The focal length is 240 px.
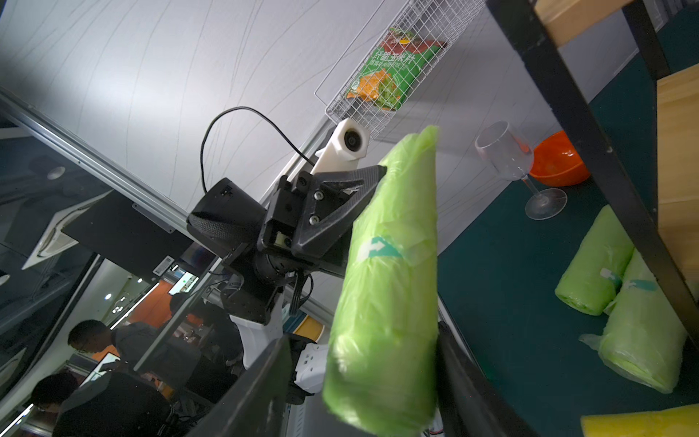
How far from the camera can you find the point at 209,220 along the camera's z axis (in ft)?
0.74

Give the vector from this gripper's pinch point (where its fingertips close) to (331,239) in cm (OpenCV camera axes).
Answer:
(-1.7, -3.4, 8.0)

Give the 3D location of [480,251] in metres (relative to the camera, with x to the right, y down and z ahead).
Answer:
(0.262, 0.073, 0.515)

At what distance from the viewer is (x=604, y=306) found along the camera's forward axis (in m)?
0.30

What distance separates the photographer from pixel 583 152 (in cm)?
12.4

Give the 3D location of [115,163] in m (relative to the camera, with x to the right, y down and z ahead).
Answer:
(-0.507, -0.099, 0.516)

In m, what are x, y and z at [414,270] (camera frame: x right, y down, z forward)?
(0.024, 0.021, 0.100)

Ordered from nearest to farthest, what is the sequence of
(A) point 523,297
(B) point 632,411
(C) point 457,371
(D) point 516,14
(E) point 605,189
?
(C) point 457,371
(D) point 516,14
(E) point 605,189
(B) point 632,411
(A) point 523,297

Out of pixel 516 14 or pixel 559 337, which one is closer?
pixel 516 14

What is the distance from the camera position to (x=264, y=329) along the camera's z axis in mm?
347

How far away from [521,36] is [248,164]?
1.789ft

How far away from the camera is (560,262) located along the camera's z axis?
381mm

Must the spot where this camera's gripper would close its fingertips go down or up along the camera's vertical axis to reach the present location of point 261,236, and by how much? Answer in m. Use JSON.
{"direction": "up", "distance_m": 0.035}

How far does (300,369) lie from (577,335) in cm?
40.6

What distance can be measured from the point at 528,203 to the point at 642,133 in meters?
0.19

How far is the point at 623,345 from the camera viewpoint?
0.24m

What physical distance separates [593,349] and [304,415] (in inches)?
24.40

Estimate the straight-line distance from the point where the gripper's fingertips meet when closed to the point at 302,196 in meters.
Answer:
0.14

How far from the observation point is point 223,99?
1.648ft

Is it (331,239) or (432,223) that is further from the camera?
(331,239)

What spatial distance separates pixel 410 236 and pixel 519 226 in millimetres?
473

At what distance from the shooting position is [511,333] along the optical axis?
37.3cm

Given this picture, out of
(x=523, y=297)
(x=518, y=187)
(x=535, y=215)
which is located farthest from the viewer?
(x=518, y=187)

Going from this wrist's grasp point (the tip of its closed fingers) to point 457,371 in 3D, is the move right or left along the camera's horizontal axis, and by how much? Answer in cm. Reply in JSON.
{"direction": "right", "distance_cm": 3.0}

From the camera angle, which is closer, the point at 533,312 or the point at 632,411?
the point at 632,411

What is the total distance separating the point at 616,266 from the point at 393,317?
36.9cm

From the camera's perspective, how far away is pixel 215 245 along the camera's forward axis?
0.24 meters
